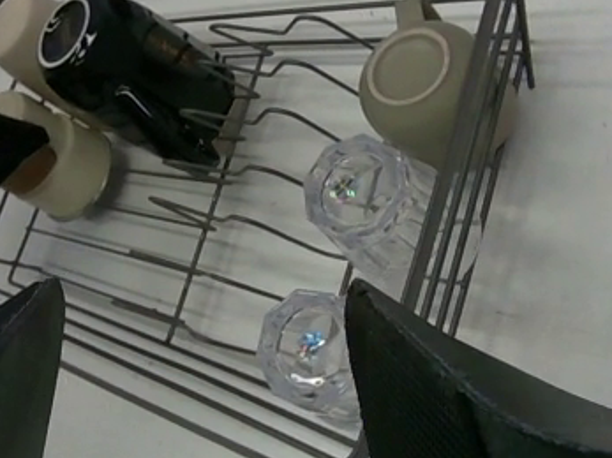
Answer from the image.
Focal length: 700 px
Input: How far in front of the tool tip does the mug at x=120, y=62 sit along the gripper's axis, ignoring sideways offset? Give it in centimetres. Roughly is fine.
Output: approx. 23 cm
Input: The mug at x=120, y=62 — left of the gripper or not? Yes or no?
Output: yes
